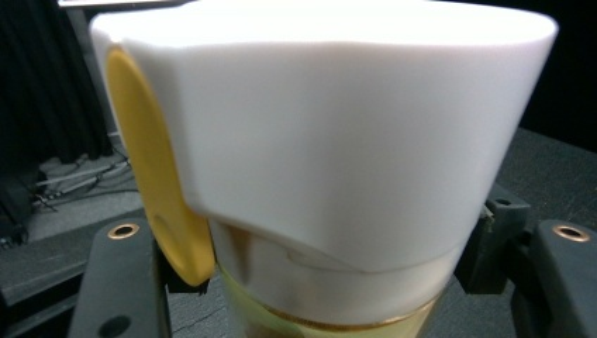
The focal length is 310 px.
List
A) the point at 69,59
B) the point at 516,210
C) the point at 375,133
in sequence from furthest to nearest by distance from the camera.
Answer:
the point at 69,59, the point at 516,210, the point at 375,133

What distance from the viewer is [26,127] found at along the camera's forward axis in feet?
6.009

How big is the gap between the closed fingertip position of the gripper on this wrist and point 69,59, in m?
2.319

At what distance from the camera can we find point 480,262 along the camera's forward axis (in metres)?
0.081

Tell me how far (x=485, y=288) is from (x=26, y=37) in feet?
7.720

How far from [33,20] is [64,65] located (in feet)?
0.826

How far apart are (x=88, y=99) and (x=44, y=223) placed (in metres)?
0.885

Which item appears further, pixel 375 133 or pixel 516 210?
pixel 516 210

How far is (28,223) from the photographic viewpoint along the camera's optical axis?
147.2 centimetres

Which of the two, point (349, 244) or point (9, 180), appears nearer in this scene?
point (349, 244)

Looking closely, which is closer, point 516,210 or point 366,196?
point 366,196

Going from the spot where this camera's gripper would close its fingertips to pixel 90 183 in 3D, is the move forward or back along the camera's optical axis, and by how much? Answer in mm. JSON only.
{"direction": "forward", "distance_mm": 1634}

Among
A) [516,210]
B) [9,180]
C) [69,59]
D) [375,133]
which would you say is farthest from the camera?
[69,59]

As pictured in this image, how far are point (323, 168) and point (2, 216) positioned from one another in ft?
6.103

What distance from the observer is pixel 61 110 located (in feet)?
6.262

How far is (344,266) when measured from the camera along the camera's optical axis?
62 millimetres

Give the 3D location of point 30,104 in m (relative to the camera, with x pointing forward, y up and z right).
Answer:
(1.805, 0.383, -1.598)

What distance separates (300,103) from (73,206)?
76.12 inches

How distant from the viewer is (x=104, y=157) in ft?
6.604

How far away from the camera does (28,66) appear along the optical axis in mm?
1727

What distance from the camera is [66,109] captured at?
1908 millimetres

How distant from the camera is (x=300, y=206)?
0.183ft

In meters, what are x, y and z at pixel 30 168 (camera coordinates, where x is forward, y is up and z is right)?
(1.753, 0.006, -1.552)

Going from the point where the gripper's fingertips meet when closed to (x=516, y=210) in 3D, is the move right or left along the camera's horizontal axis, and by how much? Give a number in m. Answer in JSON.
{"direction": "right", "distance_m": 0.046}

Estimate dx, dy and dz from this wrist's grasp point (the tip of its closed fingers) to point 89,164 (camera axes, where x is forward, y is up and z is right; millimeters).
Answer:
(1815, 41, -1340)

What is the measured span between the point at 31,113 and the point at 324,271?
2412 millimetres

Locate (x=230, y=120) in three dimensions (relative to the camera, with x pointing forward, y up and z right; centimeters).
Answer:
(4.8, 0.8, -1.1)
